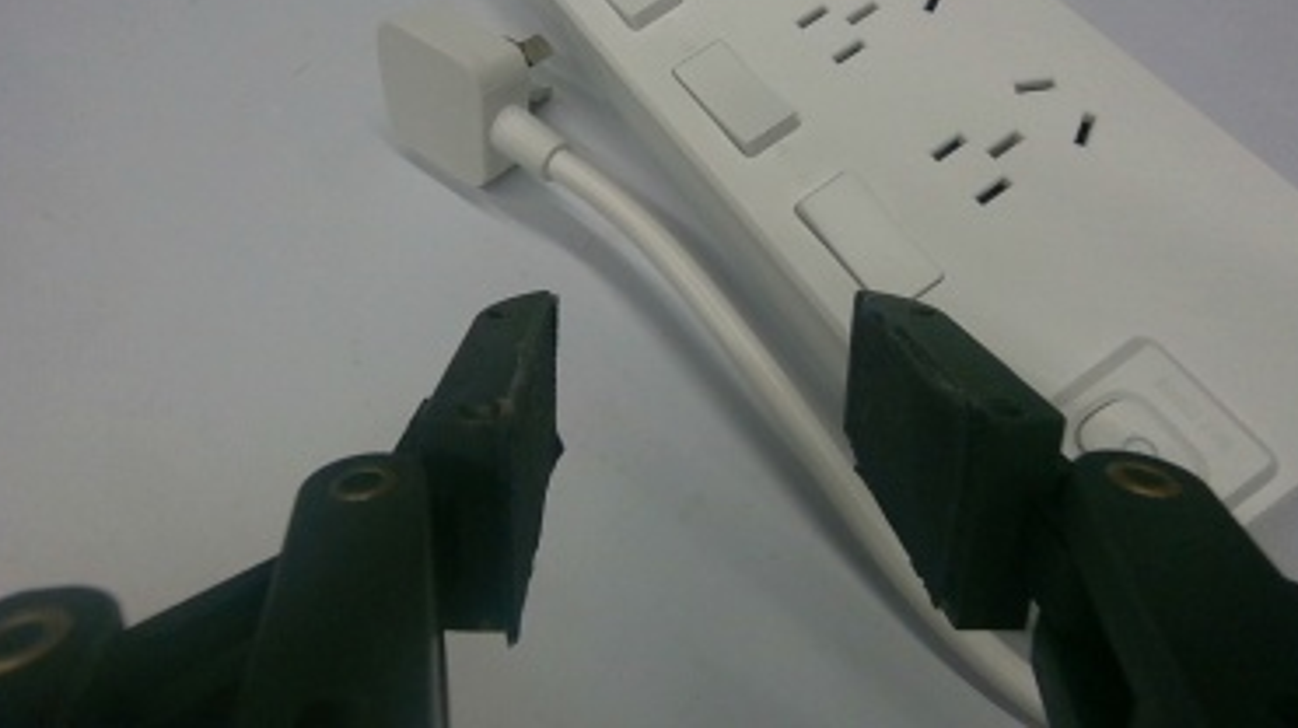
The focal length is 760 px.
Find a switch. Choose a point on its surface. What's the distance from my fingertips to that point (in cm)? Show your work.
Where the fingertips would meet: at (695, 351), depth ≈ 11.2 cm
Switch: at (732, 92), depth ≈ 16.6 cm
Ahead = object depth - fingertip depth = 16.6 - 11.2 = 5.4 cm
Right of the fingertips ≈ 1.2 cm
Down from the fingertips ≈ -5.3 cm
Total distance = √(ahead² + right² + down²) = √(5.4² + 1.2² + (-5.3)²) = 7.7 cm
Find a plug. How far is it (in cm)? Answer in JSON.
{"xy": [453, 71], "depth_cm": 17.0}
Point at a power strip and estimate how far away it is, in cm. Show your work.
Position in the image: (921, 145)
Opposite edges: (800, 341), (1065, 7)
Apparent size = √((1065 - 800)² + (341 - 7)²) = 426 px
True size ≈ 9.1 cm
Distance from the camera = focal length · true size / apparent size = 760 · 9.1 / 426 = 16.2 cm
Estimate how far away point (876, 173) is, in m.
0.15
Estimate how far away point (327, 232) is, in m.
0.20
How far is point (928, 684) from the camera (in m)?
0.14
